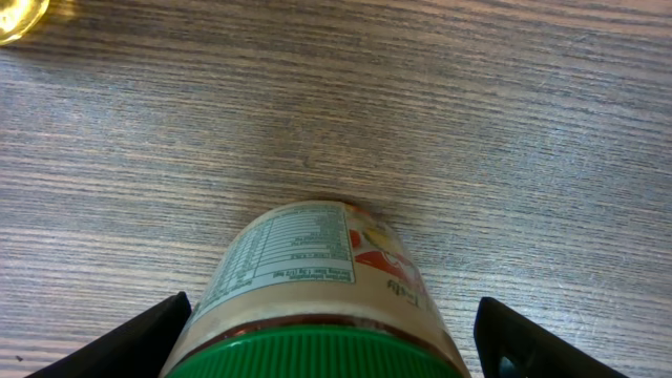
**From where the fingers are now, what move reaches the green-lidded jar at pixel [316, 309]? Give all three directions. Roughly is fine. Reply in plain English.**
0 cm left, 3 cm up and 3 cm back in the hand's frame.

